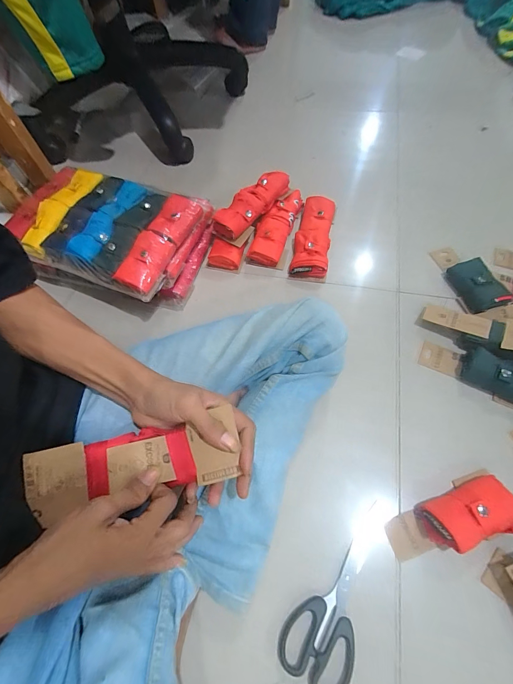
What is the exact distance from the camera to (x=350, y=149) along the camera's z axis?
1130mm

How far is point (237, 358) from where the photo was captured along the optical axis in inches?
15.25

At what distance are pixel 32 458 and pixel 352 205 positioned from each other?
4.747 feet

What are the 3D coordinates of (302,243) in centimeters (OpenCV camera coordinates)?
(8.7, -18.4, 58.2)

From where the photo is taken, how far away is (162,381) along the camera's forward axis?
31.7 centimetres

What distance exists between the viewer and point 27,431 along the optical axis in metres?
0.304

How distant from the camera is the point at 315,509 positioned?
0.413 meters

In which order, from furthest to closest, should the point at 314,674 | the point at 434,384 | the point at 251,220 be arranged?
the point at 251,220, the point at 434,384, the point at 314,674

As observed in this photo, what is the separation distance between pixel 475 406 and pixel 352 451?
19.0cm

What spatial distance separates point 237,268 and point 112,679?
544 millimetres

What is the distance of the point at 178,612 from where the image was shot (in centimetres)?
30.8

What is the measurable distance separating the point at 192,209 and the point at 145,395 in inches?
14.13

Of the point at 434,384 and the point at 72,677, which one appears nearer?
the point at 72,677

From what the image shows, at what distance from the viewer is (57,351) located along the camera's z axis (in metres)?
0.325

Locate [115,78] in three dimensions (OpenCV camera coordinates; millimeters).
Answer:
(-375, -701, 829)

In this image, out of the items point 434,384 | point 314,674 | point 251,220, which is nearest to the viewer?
point 314,674

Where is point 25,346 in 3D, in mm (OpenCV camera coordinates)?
(-241, 4, 325)

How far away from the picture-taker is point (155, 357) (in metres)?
0.390

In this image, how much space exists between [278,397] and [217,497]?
0.436ft

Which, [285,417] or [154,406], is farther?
[285,417]

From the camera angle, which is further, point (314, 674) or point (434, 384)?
point (434, 384)

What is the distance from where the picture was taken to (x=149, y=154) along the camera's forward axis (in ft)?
2.758

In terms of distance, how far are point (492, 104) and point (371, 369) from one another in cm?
112.1
